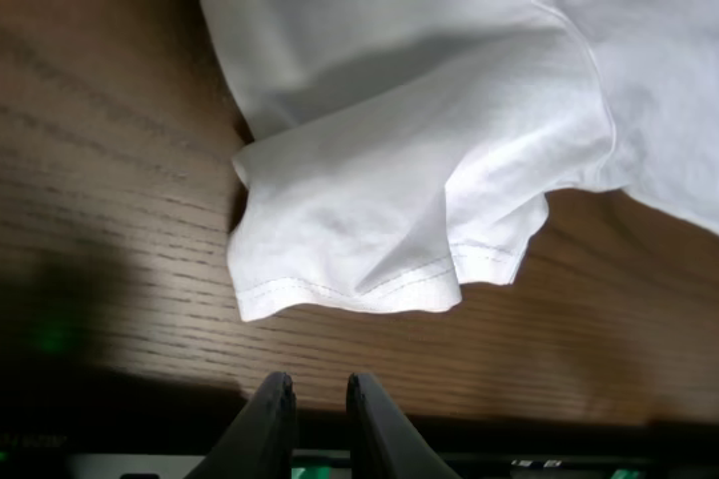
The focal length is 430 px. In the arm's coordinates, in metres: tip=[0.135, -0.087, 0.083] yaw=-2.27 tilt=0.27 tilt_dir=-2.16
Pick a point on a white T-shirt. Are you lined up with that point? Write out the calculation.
White T-shirt: pixel (434, 108)
Going straight down, the gripper lands at: (266, 248)
Offset right in the picture ≈ 0.068 m
Offset up in the picture ≈ 0.048 m
Picture right, in the arm's axes = (cos(yaw), sin(yaw)) = (cos(-2.27), sin(-2.27)) = (-0.644, -0.765)
Picture up, in the arm's axes = (-sin(yaw), cos(yaw)) = (0.765, -0.644)
Move = offset right × picture right + offset up × picture up = 0.068 × (-0.644, -0.765) + 0.048 × (0.765, -0.644) = (-0.007, -0.083) m
Goal = tip + move = (0.135, -0.087) + (-0.007, -0.083) = (0.128, -0.170) m
Distance to move = √((-0.007)² + (-0.083)²) = 0.083 m
Lined up (within 0.02 m)? 0.083 ≥ 0.02, so no
